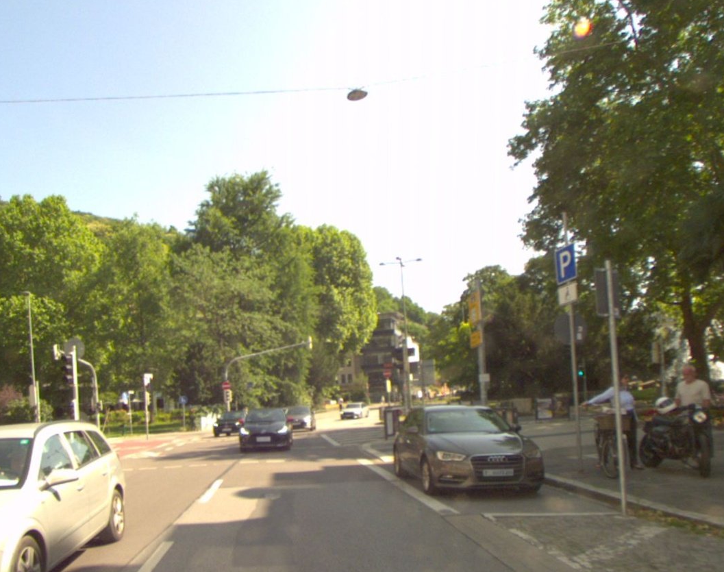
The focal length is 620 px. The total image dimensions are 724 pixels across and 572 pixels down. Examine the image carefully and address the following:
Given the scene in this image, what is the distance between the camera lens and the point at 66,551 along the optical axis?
4.88 metres

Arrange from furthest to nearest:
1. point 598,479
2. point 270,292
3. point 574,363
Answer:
1. point 270,292
2. point 574,363
3. point 598,479

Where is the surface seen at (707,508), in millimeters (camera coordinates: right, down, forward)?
(4191, 2788, 8009)

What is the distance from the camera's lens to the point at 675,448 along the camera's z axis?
10292mm

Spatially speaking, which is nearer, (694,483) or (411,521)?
(411,521)

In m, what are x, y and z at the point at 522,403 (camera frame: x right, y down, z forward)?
(9.97, 7.78, 41.37)

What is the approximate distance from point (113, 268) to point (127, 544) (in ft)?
233

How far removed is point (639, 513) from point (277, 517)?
15.4 feet

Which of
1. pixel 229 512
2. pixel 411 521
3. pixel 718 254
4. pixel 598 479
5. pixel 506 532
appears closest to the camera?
pixel 506 532

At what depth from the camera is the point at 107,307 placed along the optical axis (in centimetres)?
7466

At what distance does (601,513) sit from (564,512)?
46cm

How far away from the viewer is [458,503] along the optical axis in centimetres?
959

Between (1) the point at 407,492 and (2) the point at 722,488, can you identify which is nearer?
(2) the point at 722,488

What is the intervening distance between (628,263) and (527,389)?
1543 centimetres

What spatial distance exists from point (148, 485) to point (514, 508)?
8.17m

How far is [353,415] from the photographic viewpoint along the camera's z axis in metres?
54.2

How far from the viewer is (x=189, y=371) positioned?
48684 mm

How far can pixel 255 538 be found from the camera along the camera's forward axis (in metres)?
7.30

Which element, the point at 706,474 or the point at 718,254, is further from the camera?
the point at 718,254

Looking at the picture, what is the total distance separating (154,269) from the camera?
228ft

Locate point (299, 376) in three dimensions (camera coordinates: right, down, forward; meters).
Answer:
(-7.10, 9.69, 65.93)

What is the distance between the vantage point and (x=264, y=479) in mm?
12876

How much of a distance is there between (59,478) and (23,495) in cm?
167
